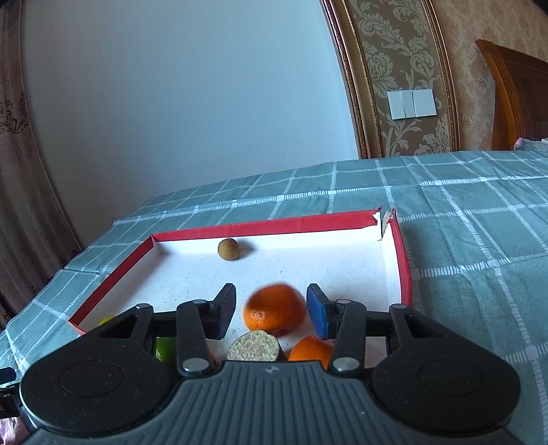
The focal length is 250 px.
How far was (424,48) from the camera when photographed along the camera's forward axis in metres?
0.550

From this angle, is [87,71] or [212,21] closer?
[212,21]

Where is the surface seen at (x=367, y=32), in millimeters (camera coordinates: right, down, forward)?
(282, -573, 547)

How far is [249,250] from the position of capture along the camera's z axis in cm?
30.2

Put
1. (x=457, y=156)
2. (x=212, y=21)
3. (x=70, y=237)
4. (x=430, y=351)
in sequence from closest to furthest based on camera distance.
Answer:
(x=430, y=351) < (x=457, y=156) < (x=212, y=21) < (x=70, y=237)

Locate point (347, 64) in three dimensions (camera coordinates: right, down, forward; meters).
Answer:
(0.215, -0.460, 0.590)

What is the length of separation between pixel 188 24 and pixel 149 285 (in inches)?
31.81

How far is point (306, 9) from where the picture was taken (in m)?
0.564

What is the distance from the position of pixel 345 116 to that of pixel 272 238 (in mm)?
611

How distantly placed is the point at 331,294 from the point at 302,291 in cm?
2.7

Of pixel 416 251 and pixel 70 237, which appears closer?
pixel 416 251

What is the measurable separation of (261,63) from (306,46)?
15.0 centimetres

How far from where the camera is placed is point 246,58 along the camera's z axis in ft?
2.158

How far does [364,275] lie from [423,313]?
0.221 feet

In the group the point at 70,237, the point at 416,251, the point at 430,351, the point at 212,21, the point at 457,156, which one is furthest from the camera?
the point at 70,237

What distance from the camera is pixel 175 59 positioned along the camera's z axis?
26.01 inches

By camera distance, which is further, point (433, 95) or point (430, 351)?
point (433, 95)

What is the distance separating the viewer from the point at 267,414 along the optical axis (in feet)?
0.134

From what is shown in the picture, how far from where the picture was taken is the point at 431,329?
0.220 feet

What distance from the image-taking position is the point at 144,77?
0.686 metres

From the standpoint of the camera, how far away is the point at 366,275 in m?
0.218

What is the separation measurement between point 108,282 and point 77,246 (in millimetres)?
951

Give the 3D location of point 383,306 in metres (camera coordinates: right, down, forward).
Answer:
(0.088, 0.062, 0.183)
